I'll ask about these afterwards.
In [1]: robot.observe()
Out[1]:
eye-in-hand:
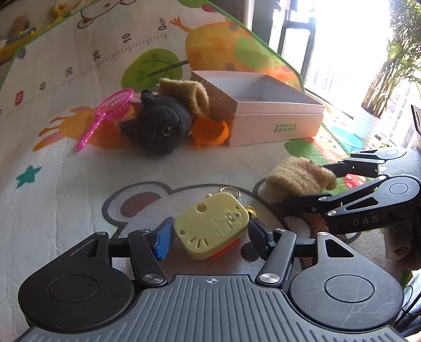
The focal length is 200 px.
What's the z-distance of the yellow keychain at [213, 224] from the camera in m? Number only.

0.131

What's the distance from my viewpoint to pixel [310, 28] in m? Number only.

1.970

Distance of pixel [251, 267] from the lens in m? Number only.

0.145

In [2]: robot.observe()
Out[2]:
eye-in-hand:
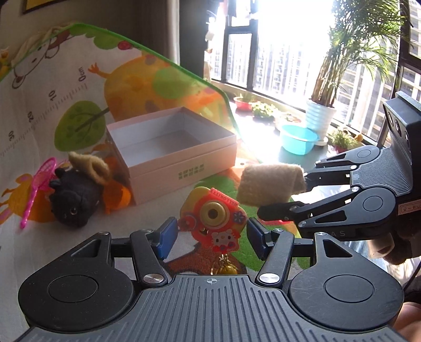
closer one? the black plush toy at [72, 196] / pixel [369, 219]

pixel [369, 219]

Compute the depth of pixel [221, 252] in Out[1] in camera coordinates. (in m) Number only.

0.149

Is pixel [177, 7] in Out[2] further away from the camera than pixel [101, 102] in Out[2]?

Yes

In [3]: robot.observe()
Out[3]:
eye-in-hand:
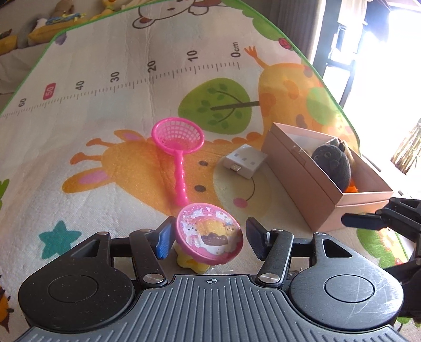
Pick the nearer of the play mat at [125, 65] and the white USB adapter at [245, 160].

white USB adapter

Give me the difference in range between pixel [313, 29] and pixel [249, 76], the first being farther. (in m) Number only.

0.128

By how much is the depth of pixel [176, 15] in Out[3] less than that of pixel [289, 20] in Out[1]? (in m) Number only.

1.867

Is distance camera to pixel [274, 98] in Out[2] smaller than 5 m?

Yes

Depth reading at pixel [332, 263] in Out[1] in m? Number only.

0.062

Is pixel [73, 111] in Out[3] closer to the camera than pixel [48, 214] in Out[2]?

No

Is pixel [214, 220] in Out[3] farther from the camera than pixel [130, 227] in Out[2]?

No

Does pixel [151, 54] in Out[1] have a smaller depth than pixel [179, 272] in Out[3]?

No

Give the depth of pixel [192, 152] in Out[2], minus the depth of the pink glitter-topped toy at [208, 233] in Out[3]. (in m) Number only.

0.180

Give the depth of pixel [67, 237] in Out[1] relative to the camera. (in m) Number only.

0.135

